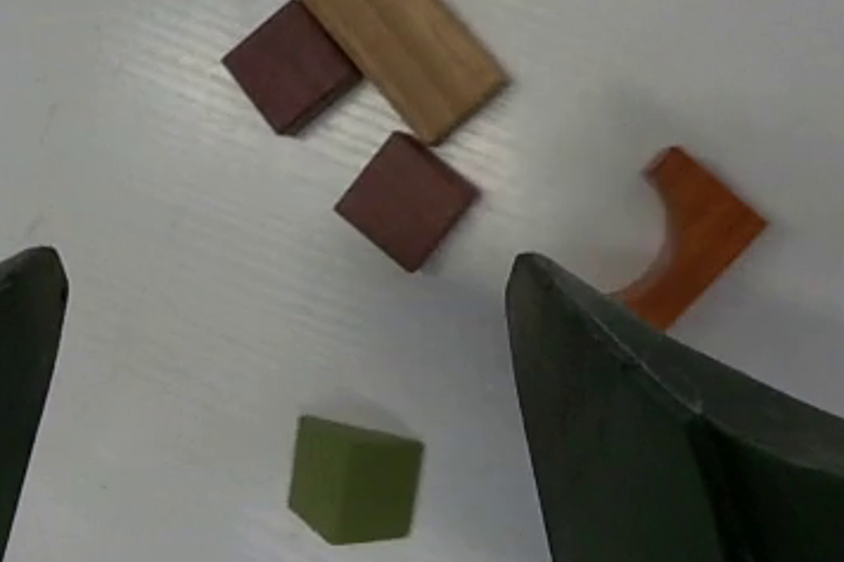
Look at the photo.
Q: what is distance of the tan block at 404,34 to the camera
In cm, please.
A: 26.5
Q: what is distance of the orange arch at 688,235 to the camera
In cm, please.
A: 23.2
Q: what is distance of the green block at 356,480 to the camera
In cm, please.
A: 26.6
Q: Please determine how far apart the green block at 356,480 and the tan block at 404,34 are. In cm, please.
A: 12.8
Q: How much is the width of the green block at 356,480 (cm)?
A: 3.7
